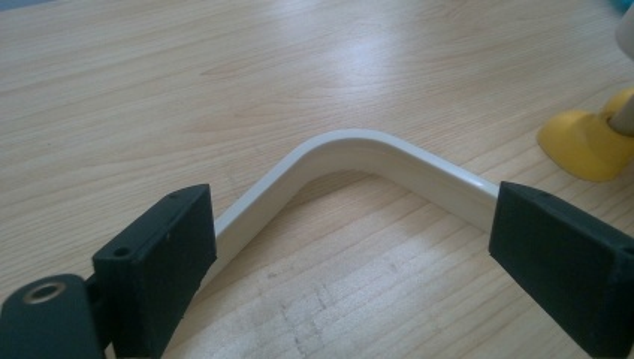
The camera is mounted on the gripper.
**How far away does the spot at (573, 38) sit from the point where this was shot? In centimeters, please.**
It's 27 cm away.

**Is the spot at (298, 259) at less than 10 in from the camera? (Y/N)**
Y

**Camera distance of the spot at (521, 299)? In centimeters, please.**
I'd estimate 14 cm.

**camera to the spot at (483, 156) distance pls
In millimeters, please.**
I'd estimate 193 mm.

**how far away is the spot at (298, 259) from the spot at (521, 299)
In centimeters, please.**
They're about 10 cm apart.

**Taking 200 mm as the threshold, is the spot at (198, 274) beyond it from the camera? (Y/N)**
N

